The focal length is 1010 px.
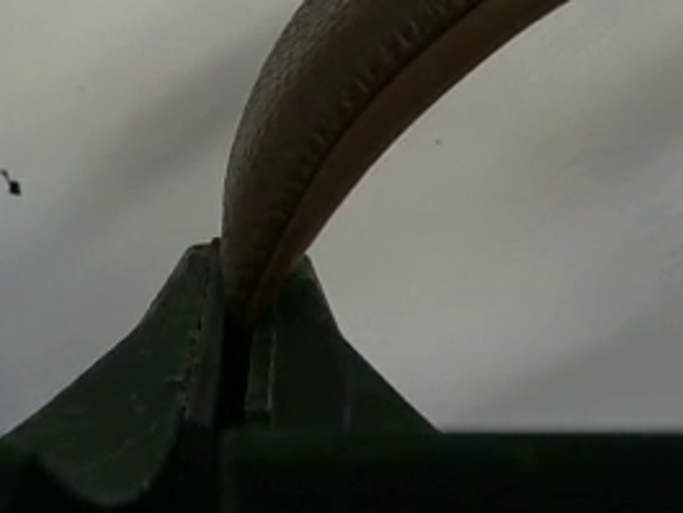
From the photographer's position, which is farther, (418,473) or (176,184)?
(176,184)

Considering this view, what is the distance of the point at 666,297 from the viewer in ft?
1.014

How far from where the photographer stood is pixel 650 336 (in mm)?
313

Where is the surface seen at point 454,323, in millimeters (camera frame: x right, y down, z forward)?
(34, 20, 315)

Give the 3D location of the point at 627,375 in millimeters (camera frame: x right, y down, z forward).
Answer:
(87, 35, 317)

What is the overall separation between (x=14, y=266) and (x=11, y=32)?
2.90 inches

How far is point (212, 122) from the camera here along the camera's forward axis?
298 millimetres

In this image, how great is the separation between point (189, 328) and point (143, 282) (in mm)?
211

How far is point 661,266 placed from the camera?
1.004ft

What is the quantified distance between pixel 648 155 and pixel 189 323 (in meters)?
0.217

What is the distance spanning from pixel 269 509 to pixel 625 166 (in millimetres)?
279

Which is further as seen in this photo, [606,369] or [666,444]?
[606,369]

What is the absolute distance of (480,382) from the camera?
0.320 m

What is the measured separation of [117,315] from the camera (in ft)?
1.045

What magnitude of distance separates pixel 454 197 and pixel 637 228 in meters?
0.055

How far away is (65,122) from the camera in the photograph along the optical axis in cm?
30.0

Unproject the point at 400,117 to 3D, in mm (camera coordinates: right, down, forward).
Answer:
(6, -15, 105)

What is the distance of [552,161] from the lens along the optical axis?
29.8cm

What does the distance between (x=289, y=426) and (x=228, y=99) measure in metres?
0.223

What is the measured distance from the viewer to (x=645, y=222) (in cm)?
30.2
